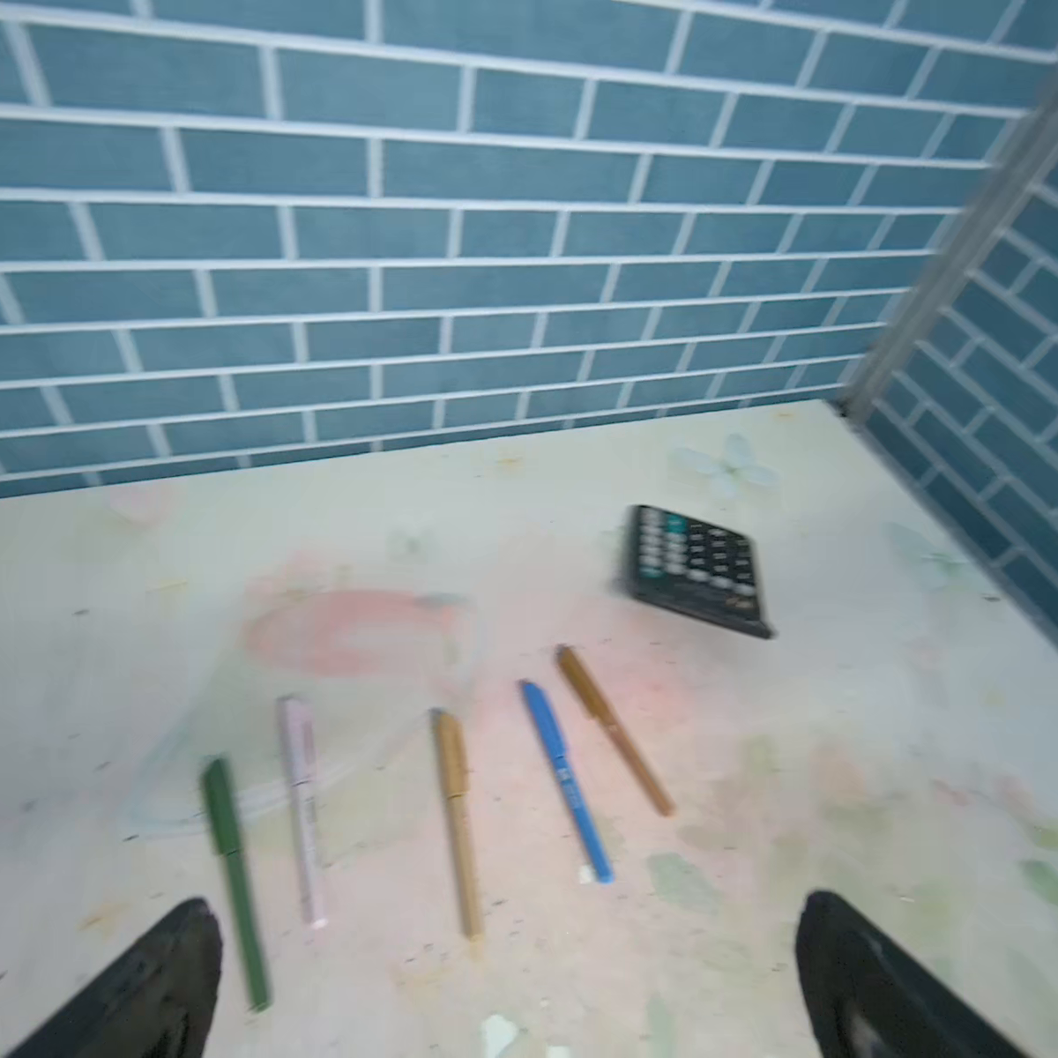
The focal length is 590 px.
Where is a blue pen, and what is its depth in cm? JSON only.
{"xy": [529, 689], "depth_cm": 45.9}
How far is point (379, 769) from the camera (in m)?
0.411
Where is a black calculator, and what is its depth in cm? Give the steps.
Pixel: (688, 560)
Edge pixels: (627, 547), (759, 588)
Size in the image = √((759 - 627)² + (588 - 547)²) = 138 px
True size ≈ 12.4 cm
Depth = focal length · true size / size in the image = 590 · 12.4 / 138 = 53.0 cm
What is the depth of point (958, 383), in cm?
68.9
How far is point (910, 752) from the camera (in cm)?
48.8
